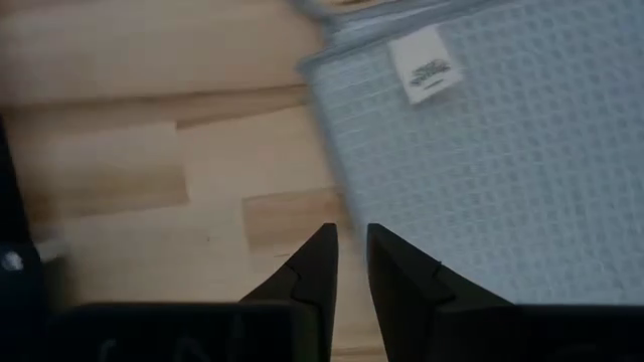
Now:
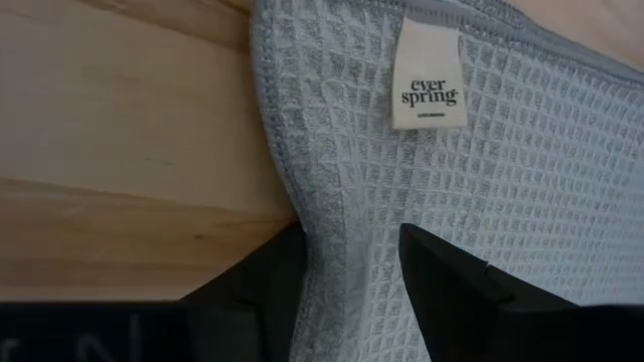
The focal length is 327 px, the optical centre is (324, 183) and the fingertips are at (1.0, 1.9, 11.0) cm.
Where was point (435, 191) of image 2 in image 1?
[473, 131]
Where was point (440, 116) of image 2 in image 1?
[440, 82]
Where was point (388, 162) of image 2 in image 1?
[423, 126]
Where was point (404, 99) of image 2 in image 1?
[412, 84]
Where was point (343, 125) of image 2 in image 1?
[375, 119]
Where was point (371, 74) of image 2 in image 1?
[383, 82]
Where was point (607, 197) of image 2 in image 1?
out of view
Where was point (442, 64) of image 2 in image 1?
[429, 50]
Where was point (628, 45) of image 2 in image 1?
out of view
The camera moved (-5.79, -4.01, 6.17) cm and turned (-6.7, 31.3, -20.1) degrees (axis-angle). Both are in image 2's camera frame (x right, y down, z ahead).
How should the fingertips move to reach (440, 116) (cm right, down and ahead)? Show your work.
In image 1: (440, 82)
Lens distortion: small
Corrected for the turn = (440, 82) rotated by (6.7, -31.3, 20.1) degrees = (294, 61)
Parallax in x = 294 - 440 = -146 px
Pixels from centre = 294 - 324 = -30 px
Depth = (focal length * move right - pixels from centre * move ahead) / parallax = (327 * (-5.79) - (-30) * 6.17) / (-146) = (-1893.33 - (-185.1)) / (-146) = -1708.23 / (-146) = 11.7 cm
Right of the camera = (x - centre x) * depth / focal length = (440 - 324) * 11.7 / 327 = 4.2 cm
Down from the camera = (y - centre y) * depth / focal length = (116 - 183) * 11.7 / 327 = -2.4 cm
From the fingertips = (right, down, depth) - fingertips = (4.2, -2.4, 11.7) - (1.0, 1.9, 11.0) = (3.2, -4.3, 0.7) cm
Is that point where the fingertips would close? no
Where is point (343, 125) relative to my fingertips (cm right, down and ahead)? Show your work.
In image 1: (375, 119)
Lens distortion: small
Corrected for the turn = (375, 119) rotated by (6.7, -31.3, 20.1) degrees = (221, 64)
Parallax in x = 221 - 343 = -122 px
Pixels from centre = 221 - 324 = -103 px
Depth = (focal length * move right - pixels from centre * move ahead) / parallax = (327 * (-5.79) - (-103) * 6.17) / (-122) = (-1893.33 - (-635.51)) / (-122) = -1257.82 / (-122) = 10.3 cm
Right of the camera = (x - centre x) * depth / focal length = (343 - 324) * 10.3 / 327 = 0.6 cm
Down from the camera = (y - centre y) * depth / focal length = (125 - 183) * 10.3 / 327 = -1.8 cm
From the fingertips = (right, down, depth) - fingertips = (0.6, -1.8, 10.3) - (1.0, 1.9, 11.0) = (-0.4, -3.7, -0.7) cm
Is that point where the fingertips would close? no
